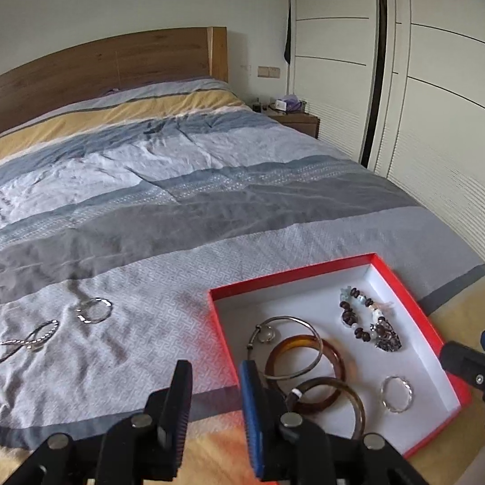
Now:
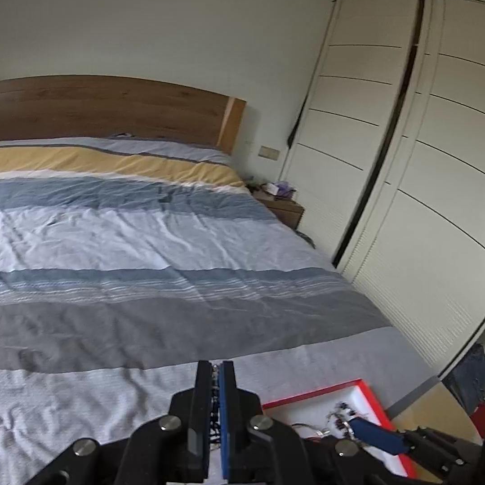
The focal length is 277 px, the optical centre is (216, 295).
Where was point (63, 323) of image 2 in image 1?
[28, 257]
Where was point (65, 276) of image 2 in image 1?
[40, 218]
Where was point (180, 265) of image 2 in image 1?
[155, 177]
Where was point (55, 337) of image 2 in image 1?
[16, 270]
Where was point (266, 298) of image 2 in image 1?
[251, 186]
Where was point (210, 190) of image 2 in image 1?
[205, 114]
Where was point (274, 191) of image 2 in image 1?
[283, 107]
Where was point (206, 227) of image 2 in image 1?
[193, 142]
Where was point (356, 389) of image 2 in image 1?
[372, 270]
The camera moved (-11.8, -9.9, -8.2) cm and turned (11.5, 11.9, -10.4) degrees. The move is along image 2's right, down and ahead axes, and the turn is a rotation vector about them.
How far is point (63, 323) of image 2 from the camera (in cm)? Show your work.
Same point in image 1: (28, 257)
Lens distortion: too large to triangulate
Depth by eye ≈ 38.8 cm
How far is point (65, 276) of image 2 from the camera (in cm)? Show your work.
Same point in image 1: (40, 218)
Lens distortion: too large to triangulate
Depth by eye ≈ 48.2 cm
